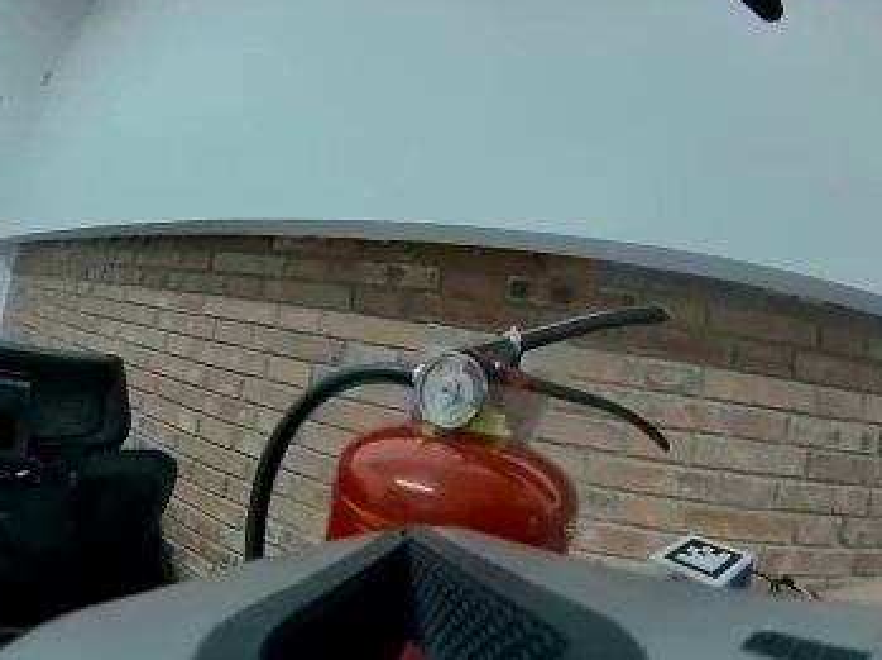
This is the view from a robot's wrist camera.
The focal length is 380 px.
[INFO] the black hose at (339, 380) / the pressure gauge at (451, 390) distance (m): 0.084
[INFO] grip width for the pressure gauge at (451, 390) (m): 0.033
